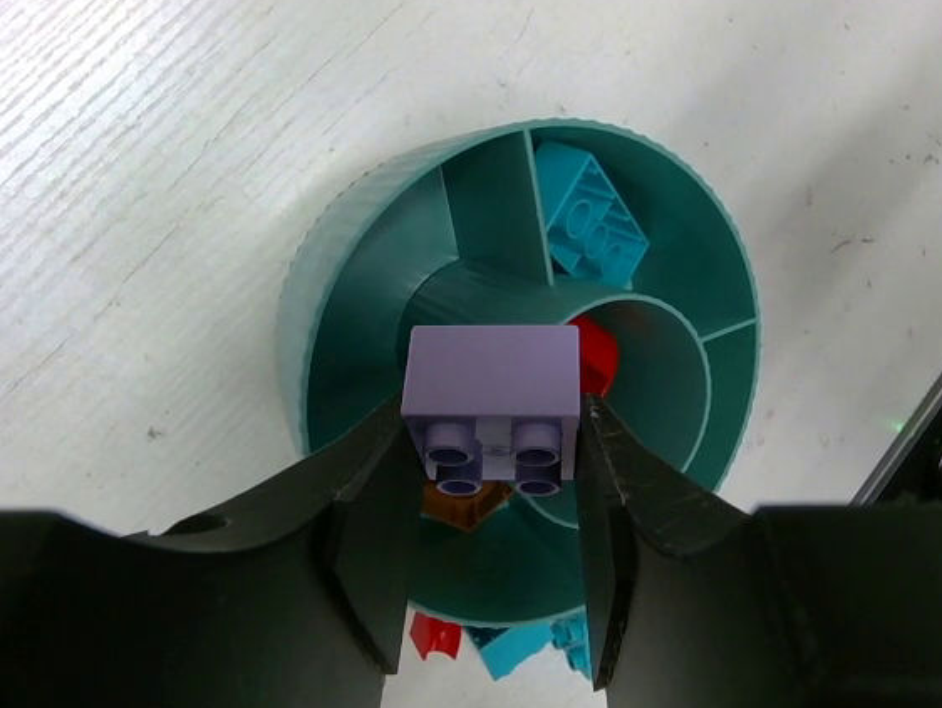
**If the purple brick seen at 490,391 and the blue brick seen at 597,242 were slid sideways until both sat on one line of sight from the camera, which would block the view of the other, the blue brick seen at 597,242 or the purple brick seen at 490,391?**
the purple brick

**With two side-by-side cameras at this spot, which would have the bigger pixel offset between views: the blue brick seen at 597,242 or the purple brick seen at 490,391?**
the purple brick

